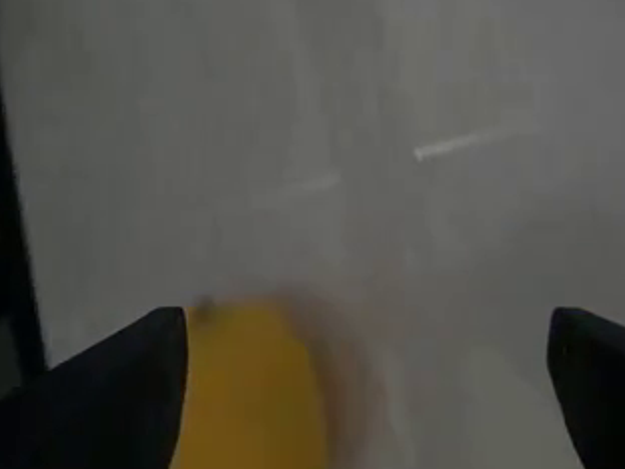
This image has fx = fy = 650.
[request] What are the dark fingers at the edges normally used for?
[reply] Gripping and picking up objects.
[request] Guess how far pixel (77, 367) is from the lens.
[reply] 3.2 inches
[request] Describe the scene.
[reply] A dim, blurry view shows a plain grey surface with a couple of faint light streaks on it. A rounded yellow-orange object, possibly a fruit, is at the bottom, left of center. Dark gripper fingers show at the lower left and right edges, and a black strip runs along the left side.
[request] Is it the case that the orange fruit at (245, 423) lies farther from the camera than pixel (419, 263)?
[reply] nope
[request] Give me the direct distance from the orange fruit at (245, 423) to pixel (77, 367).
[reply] 4.0 inches
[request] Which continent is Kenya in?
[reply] Kenya is in Africa.
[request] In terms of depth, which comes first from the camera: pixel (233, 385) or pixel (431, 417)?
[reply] pixel (233, 385)
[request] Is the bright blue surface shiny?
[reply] The surface is grey, not blue.
